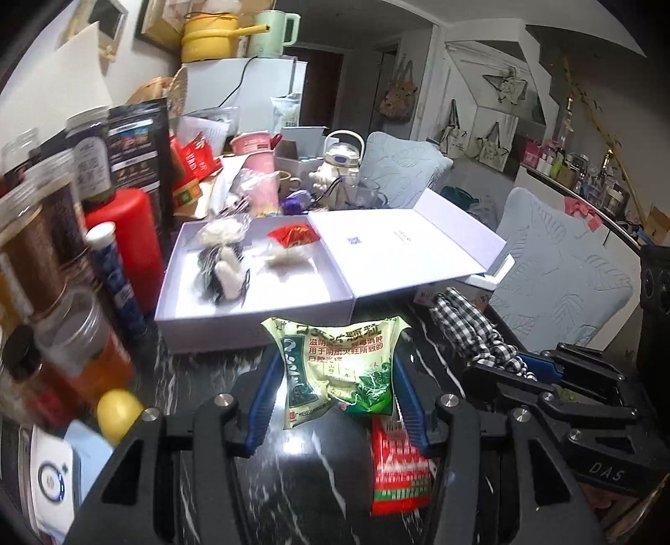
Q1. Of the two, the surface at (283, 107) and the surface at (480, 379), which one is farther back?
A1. The surface at (283, 107), it's more distant.

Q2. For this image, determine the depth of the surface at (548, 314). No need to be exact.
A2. It's about 459 mm away.

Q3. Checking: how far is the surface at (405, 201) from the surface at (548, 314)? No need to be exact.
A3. Estimated: 505 mm.

